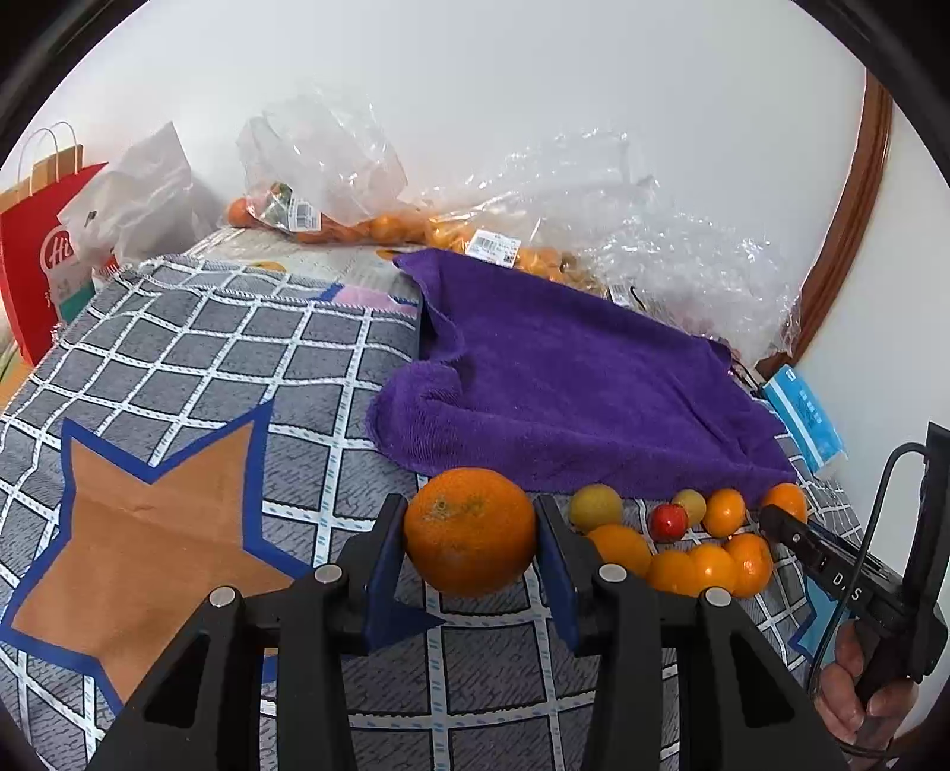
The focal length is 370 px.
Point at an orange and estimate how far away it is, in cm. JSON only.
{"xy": [469, 523], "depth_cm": 9.5}
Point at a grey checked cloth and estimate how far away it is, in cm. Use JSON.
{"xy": [183, 344], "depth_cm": 17.4}
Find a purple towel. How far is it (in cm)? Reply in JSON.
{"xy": [535, 381], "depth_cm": 24.7}
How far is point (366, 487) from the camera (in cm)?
15.0
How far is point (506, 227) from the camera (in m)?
0.384
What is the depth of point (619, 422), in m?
0.243
